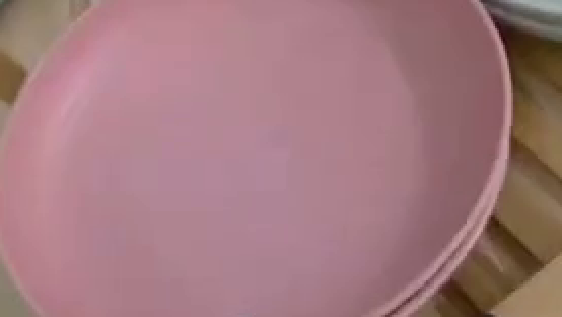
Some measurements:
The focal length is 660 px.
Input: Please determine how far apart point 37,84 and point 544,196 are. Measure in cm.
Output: About 20.5cm.
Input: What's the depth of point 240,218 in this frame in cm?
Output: It's about 25.2cm away.
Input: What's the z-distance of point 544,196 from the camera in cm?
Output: Estimated at 23.6cm.
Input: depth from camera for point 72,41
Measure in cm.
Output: About 28.9cm from the camera.
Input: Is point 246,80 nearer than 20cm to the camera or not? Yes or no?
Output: No
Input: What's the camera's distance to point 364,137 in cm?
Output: The camera is 25.3cm from point 364,137.
